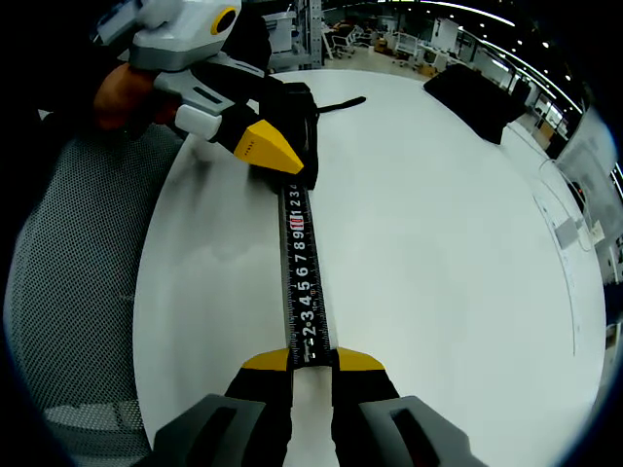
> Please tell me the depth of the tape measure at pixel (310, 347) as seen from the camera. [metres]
0.106 metres
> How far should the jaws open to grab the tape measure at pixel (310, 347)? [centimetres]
2.2 centimetres
